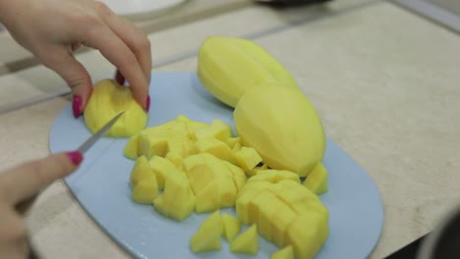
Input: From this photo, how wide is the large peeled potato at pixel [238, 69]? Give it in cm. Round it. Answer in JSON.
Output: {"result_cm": 7}
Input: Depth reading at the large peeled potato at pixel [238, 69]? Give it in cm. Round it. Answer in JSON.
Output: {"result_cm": 88}
